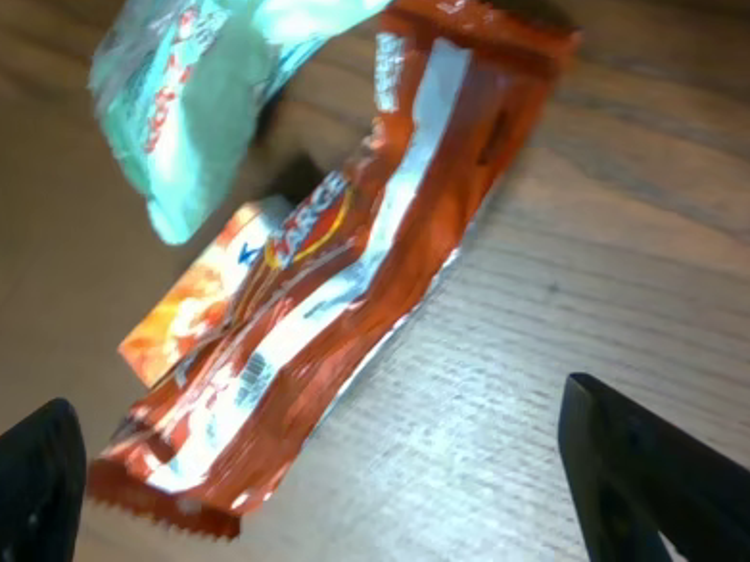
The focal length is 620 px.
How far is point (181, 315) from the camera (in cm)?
19.2
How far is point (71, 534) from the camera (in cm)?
9.4
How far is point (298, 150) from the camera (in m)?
0.200
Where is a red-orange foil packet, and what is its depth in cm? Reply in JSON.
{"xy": [190, 465], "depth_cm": 16.9}
